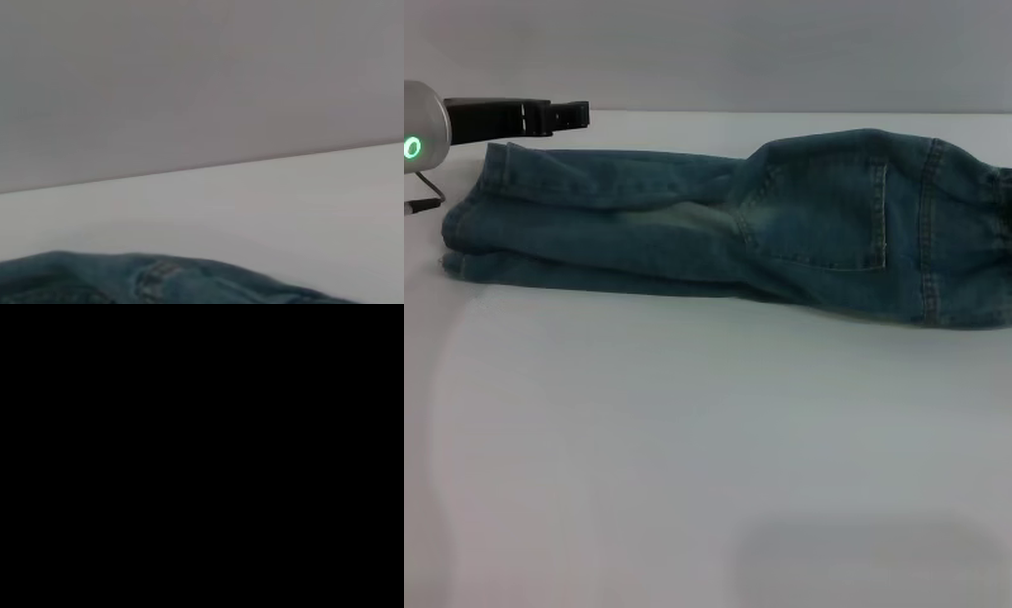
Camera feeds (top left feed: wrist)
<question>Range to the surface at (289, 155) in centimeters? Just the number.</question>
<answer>37.4</answer>
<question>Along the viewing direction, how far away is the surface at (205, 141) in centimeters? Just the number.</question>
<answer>38.3</answer>
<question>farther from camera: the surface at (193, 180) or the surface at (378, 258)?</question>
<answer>surface at (193, 180)</answer>
